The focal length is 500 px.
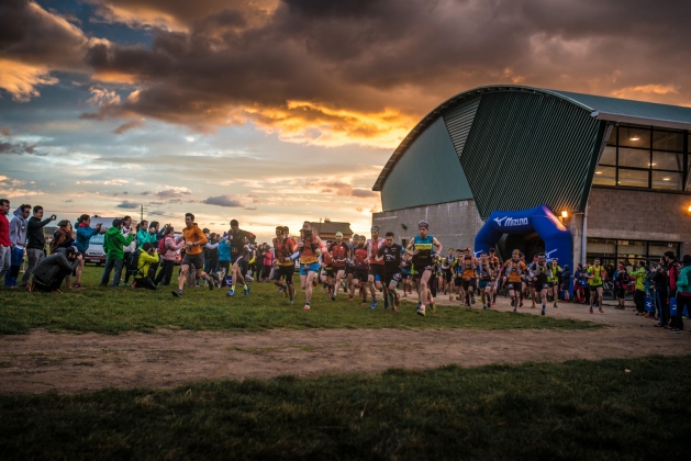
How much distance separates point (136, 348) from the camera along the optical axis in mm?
7043

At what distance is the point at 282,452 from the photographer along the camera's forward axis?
351 cm

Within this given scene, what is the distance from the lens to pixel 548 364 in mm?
7293

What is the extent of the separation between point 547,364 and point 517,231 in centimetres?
2094

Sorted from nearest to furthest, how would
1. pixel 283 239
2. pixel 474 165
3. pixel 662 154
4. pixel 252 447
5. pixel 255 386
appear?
pixel 252 447 < pixel 255 386 < pixel 283 239 < pixel 662 154 < pixel 474 165

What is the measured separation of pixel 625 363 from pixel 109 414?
7.22 meters

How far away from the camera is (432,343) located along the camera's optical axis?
916 centimetres

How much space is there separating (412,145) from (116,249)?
32326 millimetres

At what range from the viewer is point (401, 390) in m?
5.29

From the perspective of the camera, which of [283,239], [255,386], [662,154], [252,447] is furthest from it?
[662,154]

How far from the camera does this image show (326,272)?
19.2 metres

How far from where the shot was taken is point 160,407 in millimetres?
4281

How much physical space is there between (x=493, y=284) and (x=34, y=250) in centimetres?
1747

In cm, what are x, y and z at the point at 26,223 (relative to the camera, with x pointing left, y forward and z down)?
(935, 1466, -21)

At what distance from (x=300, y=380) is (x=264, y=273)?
23.4 meters

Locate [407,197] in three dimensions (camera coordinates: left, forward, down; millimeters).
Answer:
(-5354, 43500, -2916)

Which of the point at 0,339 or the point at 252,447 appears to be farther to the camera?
the point at 0,339

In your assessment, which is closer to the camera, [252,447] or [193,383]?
[252,447]

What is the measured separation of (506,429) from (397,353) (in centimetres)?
358

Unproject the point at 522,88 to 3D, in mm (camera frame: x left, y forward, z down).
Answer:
(-10787, 30484, -8677)

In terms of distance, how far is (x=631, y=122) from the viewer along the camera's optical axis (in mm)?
24500

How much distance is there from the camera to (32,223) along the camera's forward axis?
13.5 m

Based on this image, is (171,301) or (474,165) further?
(474,165)
